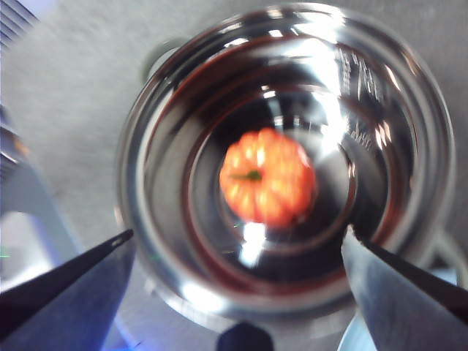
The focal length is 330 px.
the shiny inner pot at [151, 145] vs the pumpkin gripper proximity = pumpkin
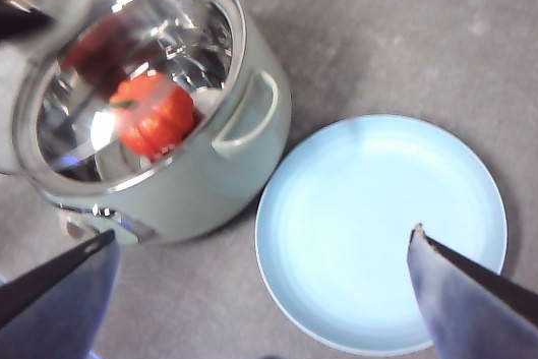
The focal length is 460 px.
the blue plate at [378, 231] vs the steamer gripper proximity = steamer
